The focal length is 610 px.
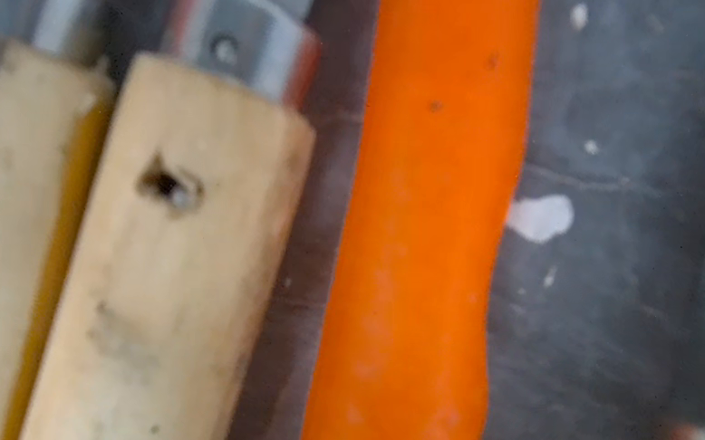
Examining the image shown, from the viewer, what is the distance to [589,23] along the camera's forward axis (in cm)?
7.8

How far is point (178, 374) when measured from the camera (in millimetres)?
62

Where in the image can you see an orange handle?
[383, 308]

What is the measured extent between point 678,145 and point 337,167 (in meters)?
0.04

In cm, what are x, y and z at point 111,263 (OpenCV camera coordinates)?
(-2.4, 0.4, 6.1)

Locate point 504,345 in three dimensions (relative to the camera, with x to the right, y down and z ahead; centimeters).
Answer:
(2.1, 1.6, 8.2)

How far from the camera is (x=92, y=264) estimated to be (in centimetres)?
6.1

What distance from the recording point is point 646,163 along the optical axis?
0.263 feet

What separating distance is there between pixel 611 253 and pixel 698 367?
1.7 cm

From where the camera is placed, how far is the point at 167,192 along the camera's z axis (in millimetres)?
61

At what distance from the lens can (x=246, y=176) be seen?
2.45 inches

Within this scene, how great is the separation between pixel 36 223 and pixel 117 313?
12mm

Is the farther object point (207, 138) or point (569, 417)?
point (569, 417)

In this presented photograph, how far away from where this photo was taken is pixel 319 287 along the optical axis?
81 mm

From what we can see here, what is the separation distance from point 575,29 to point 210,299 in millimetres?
53

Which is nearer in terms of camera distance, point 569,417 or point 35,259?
point 35,259

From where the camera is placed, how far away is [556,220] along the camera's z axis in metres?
0.08
